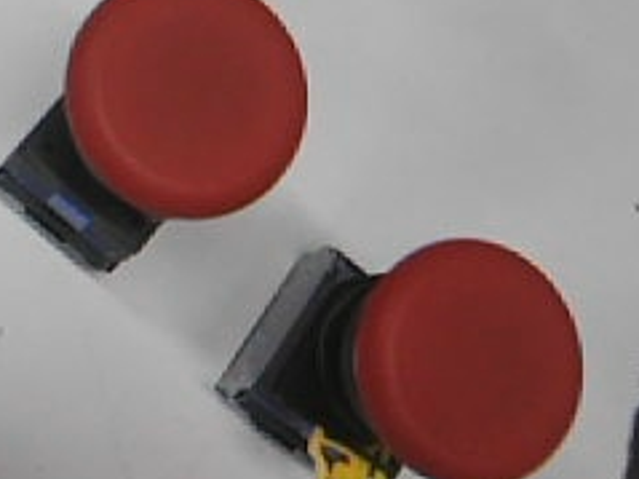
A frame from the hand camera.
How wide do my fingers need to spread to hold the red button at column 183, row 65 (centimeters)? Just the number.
3.8
